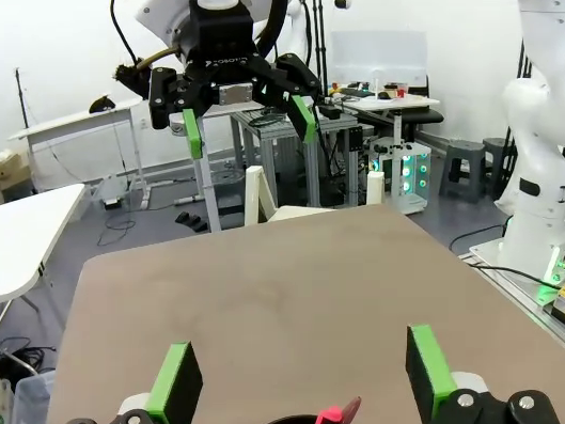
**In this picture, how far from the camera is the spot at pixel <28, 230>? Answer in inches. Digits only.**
32.1

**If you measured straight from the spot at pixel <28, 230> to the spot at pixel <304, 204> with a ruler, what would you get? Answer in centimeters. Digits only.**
196.6

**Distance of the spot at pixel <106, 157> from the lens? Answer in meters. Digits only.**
3.518

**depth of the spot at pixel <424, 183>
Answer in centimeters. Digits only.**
293.0

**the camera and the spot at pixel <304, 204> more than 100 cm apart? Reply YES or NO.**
YES.

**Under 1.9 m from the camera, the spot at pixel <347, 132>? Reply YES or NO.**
NO.

